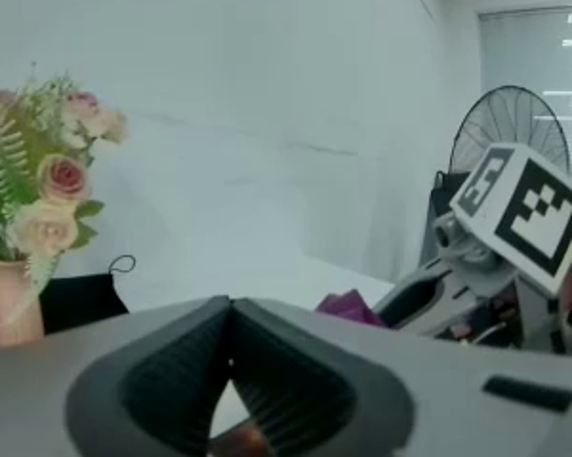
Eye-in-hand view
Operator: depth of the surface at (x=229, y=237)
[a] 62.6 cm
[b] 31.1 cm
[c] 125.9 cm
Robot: a
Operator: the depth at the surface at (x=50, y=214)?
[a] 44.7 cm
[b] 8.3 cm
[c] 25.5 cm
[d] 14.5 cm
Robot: d
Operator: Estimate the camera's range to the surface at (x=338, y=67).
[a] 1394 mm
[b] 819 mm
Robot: b
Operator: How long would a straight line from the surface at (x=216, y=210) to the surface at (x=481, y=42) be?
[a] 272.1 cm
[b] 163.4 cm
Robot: a
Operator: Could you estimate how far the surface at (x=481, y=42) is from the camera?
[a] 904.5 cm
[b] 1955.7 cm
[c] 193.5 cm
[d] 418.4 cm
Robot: c
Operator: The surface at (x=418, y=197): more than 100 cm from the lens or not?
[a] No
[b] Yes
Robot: b
